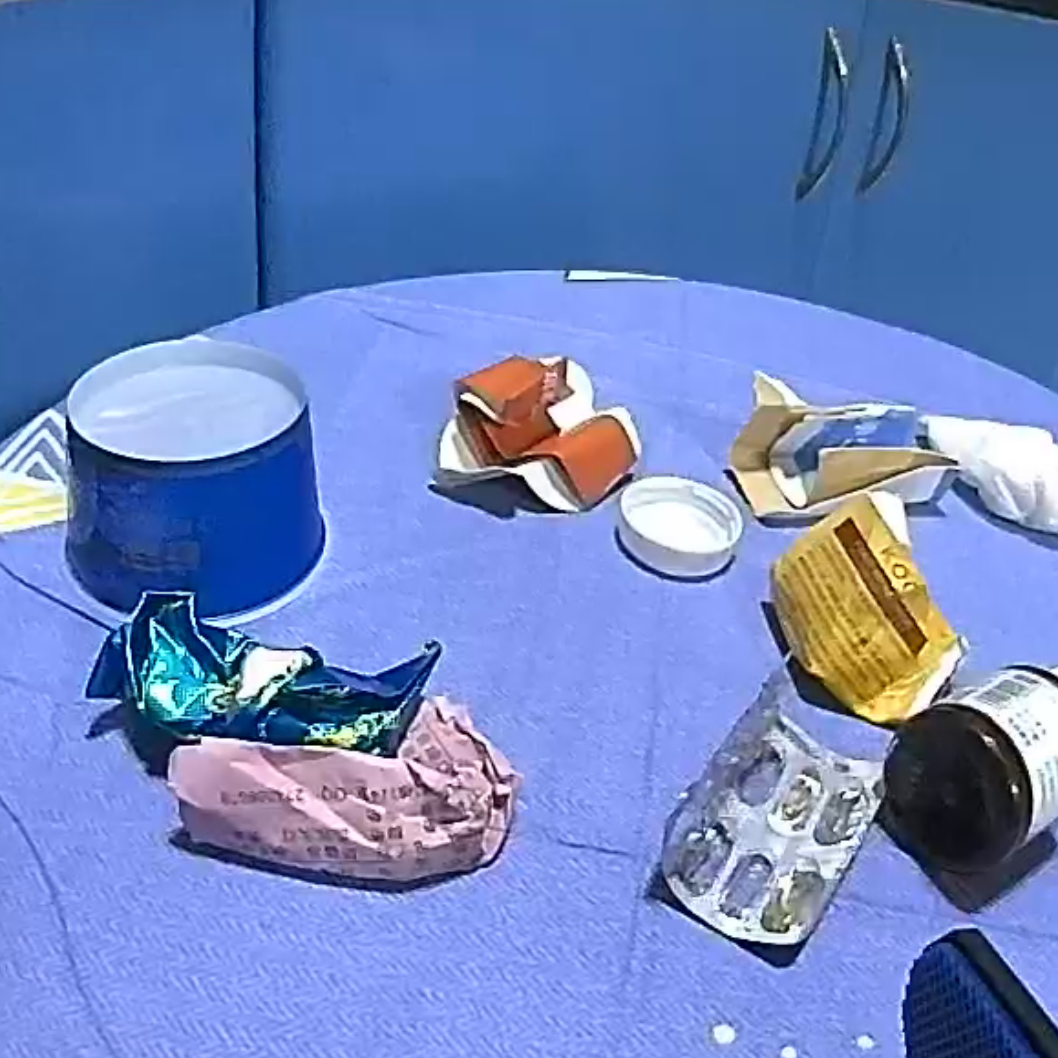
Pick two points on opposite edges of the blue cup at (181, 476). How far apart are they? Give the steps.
Physical size: about 7.0 cm
Endpoints: (68, 479), (317, 473)
Apparent size = sqrt((317 - 68)^2 + (479 - 473)^2) = 249 px
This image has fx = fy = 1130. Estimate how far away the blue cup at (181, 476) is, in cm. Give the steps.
Distance from the camera = focal length * physical size / apparent size = 1130 * 7.0 / 249 = 31.8 cm
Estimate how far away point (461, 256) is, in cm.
56.8
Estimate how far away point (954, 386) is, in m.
0.472
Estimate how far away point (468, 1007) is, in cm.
23.5
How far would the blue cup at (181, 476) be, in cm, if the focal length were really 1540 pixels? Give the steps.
Distance from the camera = focal length * physical size / apparent size = 1540 * 7.0 / 249 = 43.3 cm
